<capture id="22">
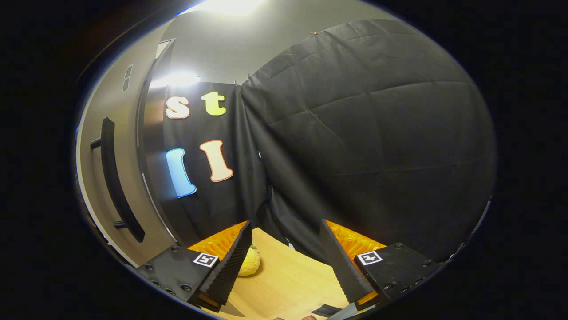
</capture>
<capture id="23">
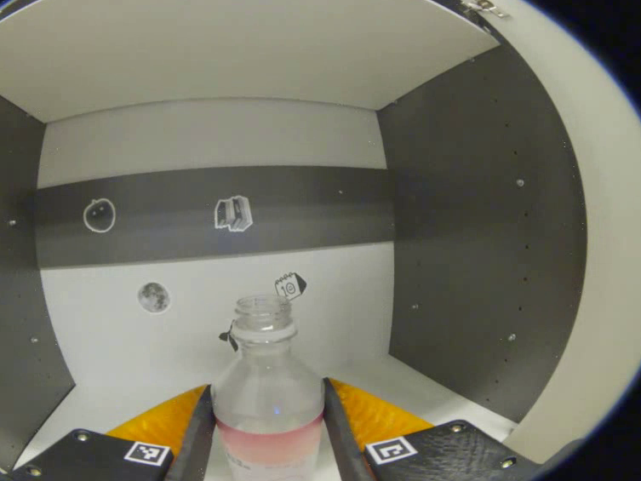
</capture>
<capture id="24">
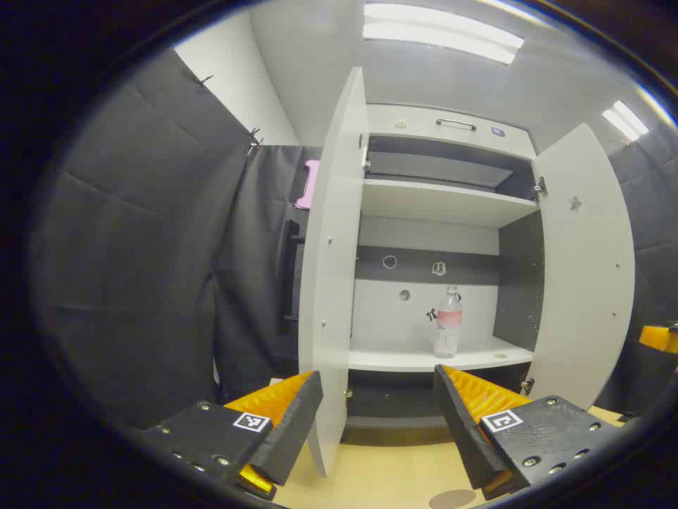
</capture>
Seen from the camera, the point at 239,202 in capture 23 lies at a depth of 32.0 cm.
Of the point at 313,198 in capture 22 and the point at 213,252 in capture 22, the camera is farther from the point at 313,198 in capture 22.
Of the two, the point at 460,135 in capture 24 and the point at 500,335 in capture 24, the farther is the point at 500,335 in capture 24.
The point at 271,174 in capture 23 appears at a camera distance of 33.6 cm.
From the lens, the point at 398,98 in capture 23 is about 34.9 cm away.
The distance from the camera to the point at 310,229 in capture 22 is 81.3 cm.
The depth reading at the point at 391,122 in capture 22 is 41.8 cm.
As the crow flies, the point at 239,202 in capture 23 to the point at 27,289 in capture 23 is 30.7 cm.
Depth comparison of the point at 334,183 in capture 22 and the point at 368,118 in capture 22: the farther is the point at 334,183 in capture 22.
